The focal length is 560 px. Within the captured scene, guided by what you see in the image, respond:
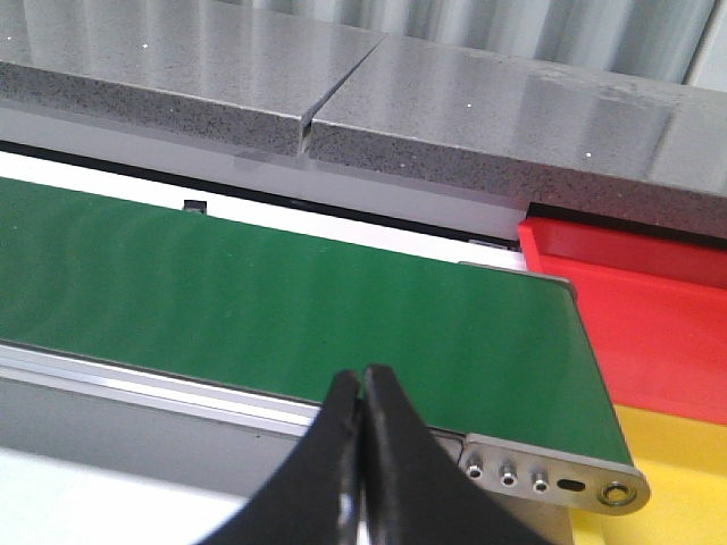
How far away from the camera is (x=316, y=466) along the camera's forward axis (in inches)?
3.06

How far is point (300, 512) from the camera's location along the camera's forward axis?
6.7 centimetres

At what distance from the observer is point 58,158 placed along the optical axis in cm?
58.6

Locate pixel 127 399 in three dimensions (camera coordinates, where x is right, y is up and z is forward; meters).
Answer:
(-0.105, -0.063, 0.255)

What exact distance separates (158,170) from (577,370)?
0.453 meters

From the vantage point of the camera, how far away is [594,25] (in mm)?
1022

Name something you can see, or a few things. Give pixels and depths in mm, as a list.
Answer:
- red tray [636, 308]: 489 mm
- yellow tray [670, 478]: 327 mm

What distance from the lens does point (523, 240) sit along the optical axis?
0.506 meters

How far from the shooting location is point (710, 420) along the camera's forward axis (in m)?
0.328

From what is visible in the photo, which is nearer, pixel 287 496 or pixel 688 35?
pixel 287 496

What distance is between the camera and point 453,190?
0.529m

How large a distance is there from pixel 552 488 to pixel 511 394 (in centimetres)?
4.5

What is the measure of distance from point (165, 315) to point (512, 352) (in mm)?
182

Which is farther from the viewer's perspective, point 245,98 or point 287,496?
point 245,98

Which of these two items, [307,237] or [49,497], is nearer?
[49,497]

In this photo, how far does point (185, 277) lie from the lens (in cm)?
31.5

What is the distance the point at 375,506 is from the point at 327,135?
0.452m

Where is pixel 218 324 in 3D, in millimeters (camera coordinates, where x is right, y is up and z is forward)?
(-72, -33, 285)
